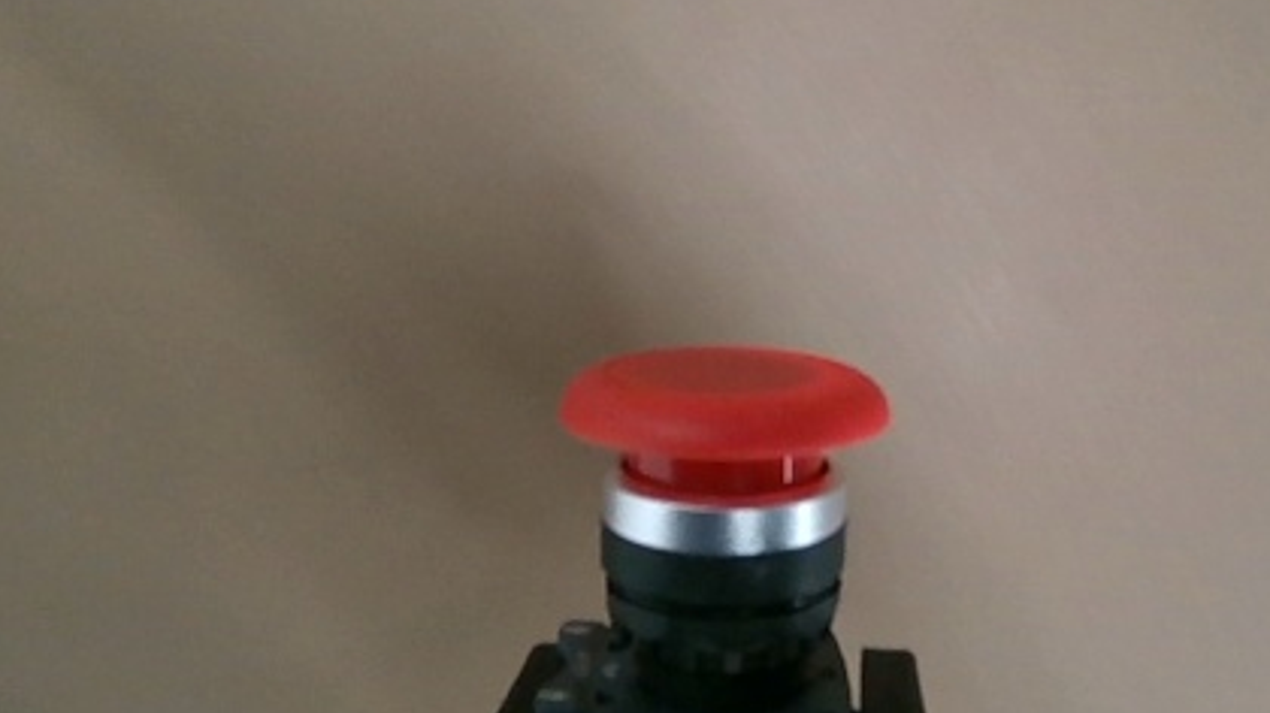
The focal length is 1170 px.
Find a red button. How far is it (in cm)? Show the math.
Pixel: (700, 418)
Edge pixels: (566, 422), (884, 422)
Apparent size = 884 − 566 = 318 px
Real size ≈ 3.7 cm
Distance = focal length × real size ÷ apparent size = 1170 × 3.7 ÷ 318 = 13.6 cm
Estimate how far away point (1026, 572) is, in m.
0.298
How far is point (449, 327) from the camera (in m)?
0.280
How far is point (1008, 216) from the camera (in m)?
0.287
